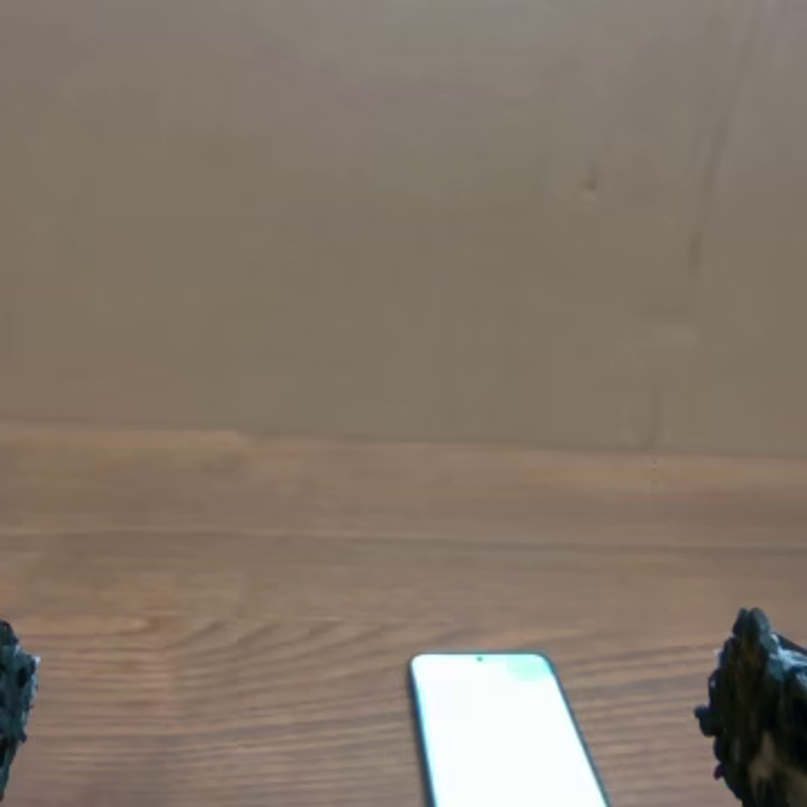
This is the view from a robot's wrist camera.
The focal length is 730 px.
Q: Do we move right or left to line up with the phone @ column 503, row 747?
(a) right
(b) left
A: (a)
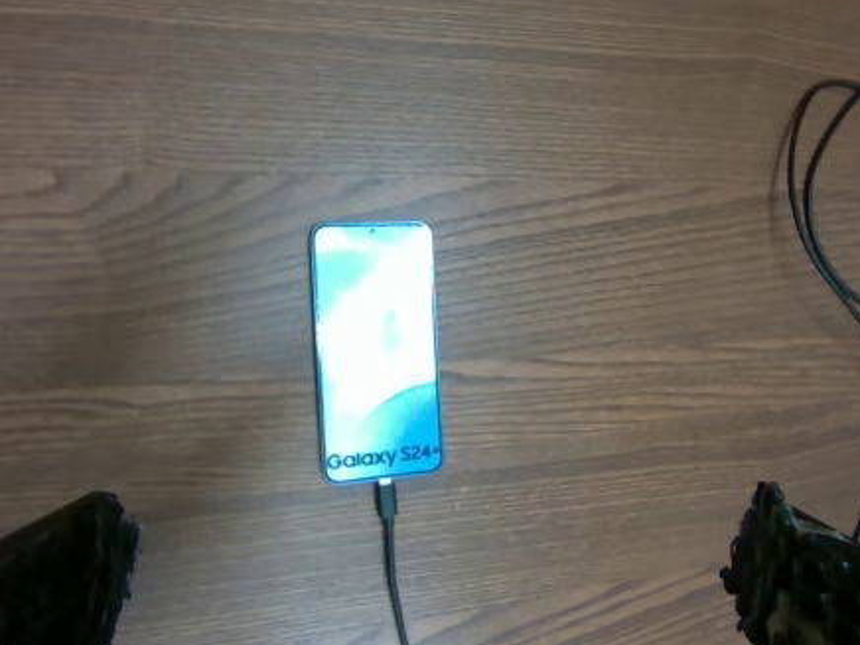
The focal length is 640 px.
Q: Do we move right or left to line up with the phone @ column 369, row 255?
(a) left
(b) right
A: (a)
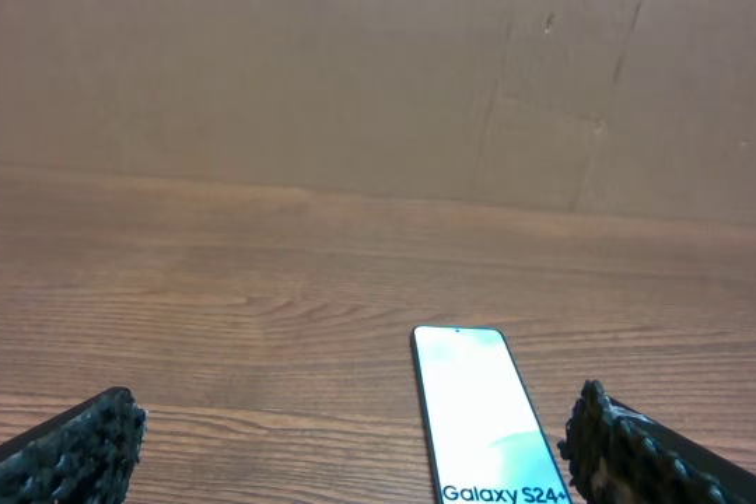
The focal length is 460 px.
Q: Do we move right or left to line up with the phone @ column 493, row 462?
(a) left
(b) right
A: (b)
